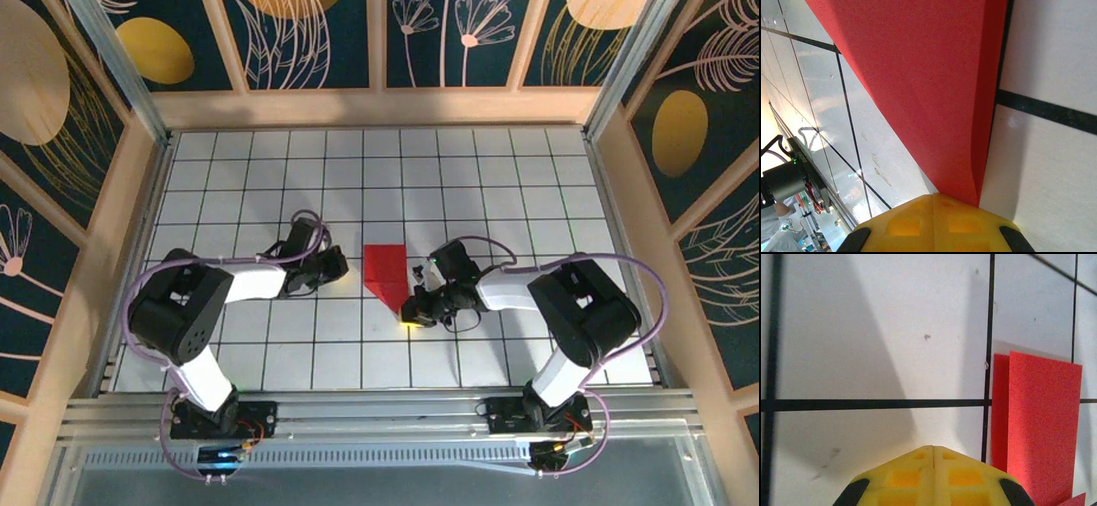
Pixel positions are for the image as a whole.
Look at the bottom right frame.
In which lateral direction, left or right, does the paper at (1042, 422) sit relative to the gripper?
That's right.
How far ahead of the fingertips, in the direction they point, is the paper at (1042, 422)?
That'd be 46mm.
